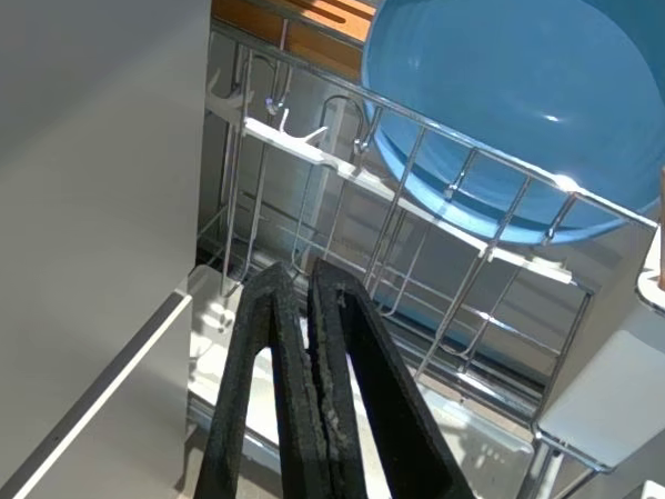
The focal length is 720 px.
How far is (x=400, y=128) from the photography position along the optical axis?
526 mm

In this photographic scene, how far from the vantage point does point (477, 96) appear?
515 mm

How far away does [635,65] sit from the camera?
1.547 feet

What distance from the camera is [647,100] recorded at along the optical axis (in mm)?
474

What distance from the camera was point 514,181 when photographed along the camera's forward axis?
1.679 feet

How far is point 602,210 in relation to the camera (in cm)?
48.7

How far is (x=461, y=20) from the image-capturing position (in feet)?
1.629

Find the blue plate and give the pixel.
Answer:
(545, 70)
